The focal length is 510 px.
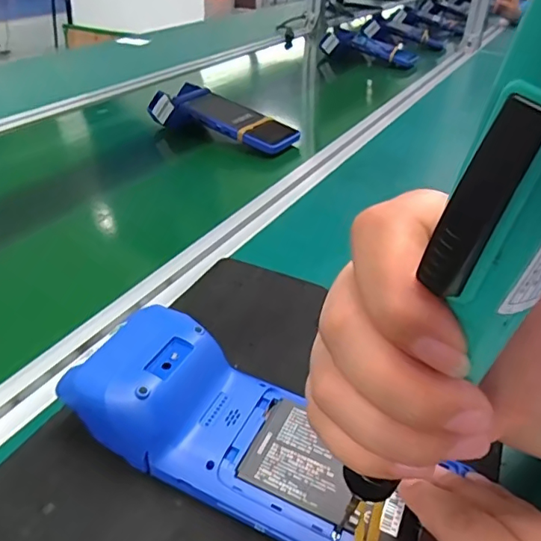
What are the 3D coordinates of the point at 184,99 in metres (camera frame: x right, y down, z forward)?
(-0.123, -0.244, 0.734)

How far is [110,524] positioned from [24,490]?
51 millimetres

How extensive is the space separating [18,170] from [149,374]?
467 mm

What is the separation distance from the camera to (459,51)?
134.7 centimetres

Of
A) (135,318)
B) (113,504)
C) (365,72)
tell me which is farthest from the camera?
(365,72)

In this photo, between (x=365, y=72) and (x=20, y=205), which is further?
(x=365, y=72)

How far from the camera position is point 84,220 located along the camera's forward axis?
0.684 m

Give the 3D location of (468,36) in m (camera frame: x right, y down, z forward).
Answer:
(0.498, -0.588, 1.289)

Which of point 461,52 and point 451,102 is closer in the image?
point 451,102

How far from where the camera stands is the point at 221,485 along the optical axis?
26.0cm

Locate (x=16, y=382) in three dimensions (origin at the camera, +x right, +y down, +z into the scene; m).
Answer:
(-0.173, 0.076, 0.348)

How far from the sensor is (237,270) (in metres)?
0.444

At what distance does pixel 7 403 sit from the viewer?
34.3cm

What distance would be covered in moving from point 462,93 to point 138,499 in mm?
1051

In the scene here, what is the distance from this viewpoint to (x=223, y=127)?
698 mm

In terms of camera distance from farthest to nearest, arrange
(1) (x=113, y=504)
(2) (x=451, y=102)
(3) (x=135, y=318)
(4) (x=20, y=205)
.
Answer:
1. (2) (x=451, y=102)
2. (4) (x=20, y=205)
3. (3) (x=135, y=318)
4. (1) (x=113, y=504)

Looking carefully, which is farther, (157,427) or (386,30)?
(386,30)

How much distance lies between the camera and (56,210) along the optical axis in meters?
0.655

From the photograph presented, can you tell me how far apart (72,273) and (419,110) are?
2.055 ft

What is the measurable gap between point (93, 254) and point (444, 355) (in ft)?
2.011

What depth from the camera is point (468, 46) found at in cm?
130.2

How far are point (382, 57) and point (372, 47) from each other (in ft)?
0.197

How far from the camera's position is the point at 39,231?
63.4 cm
